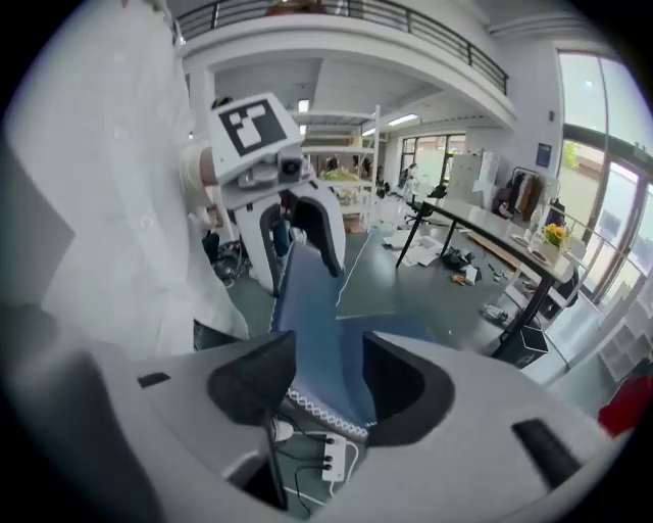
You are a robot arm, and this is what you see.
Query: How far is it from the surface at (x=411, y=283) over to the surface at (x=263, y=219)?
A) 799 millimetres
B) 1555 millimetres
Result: B
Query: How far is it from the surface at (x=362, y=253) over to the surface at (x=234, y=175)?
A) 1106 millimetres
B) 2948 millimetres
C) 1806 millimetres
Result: C
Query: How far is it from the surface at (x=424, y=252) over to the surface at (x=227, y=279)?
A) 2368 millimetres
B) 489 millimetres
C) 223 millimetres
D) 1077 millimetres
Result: A
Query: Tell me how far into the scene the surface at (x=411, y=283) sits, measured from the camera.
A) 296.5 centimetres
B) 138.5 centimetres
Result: B
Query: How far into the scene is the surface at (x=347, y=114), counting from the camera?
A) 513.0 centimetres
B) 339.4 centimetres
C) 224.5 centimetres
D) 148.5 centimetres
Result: D
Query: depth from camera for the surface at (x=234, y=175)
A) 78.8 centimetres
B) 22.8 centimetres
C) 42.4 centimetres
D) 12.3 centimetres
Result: D
